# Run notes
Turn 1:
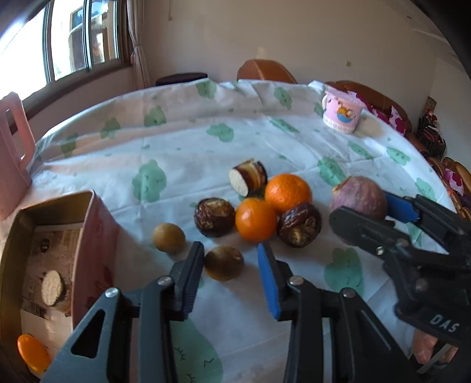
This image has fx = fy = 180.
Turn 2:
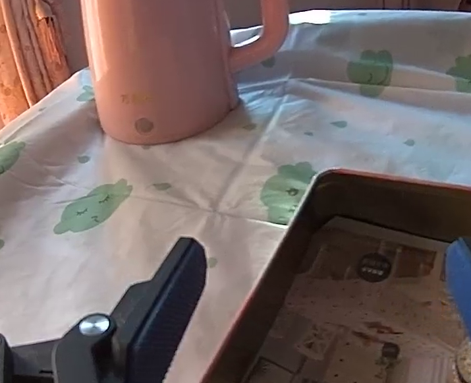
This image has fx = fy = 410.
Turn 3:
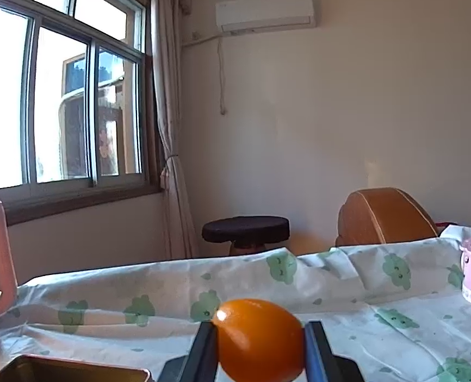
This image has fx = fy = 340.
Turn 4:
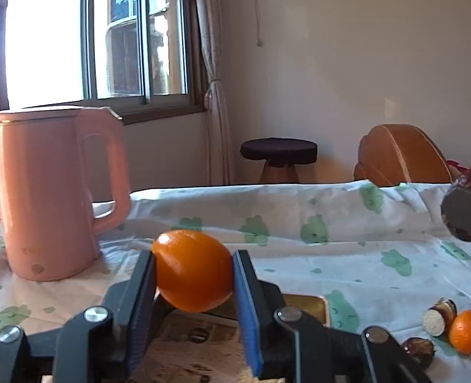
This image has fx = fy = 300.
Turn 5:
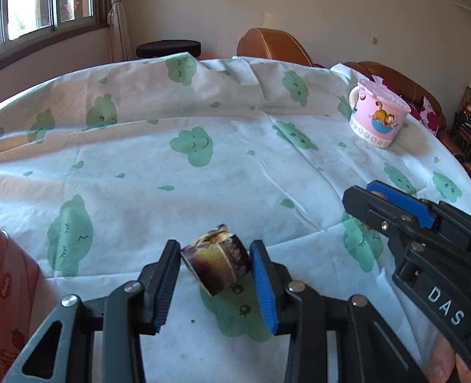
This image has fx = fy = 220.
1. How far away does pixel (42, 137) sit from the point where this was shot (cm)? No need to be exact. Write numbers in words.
eighteen centimetres
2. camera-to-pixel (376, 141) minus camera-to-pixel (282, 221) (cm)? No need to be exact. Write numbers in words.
twelve centimetres
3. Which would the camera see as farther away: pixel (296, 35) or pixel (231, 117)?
pixel (296, 35)
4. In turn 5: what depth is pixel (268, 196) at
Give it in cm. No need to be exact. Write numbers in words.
eighteen centimetres
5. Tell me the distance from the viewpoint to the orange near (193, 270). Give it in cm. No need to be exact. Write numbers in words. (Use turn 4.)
eleven centimetres
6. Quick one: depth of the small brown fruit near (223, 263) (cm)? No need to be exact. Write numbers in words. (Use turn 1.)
eleven centimetres
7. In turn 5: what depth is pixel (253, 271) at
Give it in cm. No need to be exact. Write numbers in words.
eleven centimetres
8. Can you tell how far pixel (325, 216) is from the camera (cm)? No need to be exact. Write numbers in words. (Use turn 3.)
two hundred fifty centimetres
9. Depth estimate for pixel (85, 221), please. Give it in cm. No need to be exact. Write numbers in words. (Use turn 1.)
ten centimetres
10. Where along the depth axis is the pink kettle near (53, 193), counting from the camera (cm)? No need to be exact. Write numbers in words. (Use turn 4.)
thirty centimetres
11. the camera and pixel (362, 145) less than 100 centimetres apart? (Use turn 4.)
no
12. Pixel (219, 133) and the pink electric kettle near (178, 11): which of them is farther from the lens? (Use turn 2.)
pixel (219, 133)
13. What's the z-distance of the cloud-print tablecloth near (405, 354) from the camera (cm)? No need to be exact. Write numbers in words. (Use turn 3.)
twenty-seven centimetres
